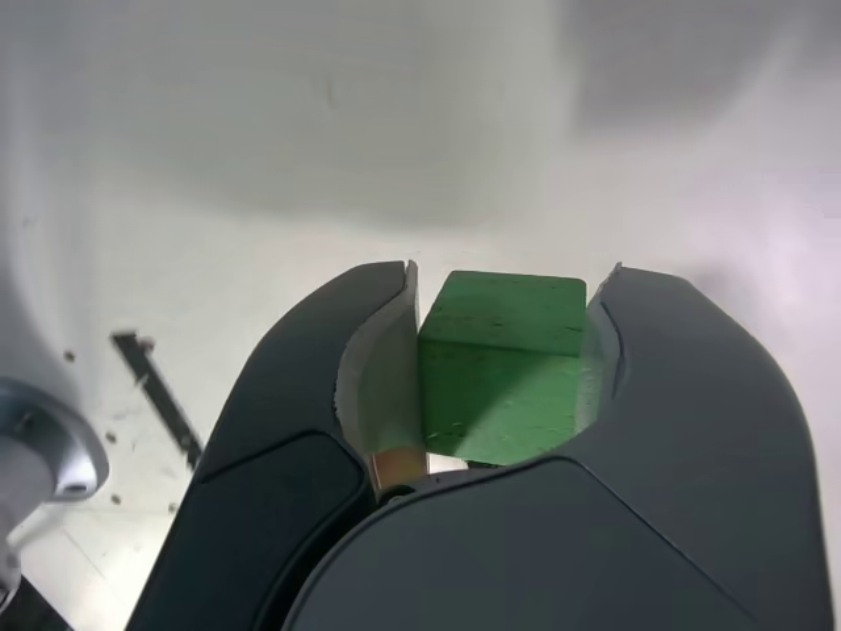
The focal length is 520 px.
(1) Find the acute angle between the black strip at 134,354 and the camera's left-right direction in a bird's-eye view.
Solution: Approx. 73°.
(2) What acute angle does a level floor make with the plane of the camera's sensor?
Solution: Approx. 33°.
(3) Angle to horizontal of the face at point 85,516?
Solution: Approx. 0°.
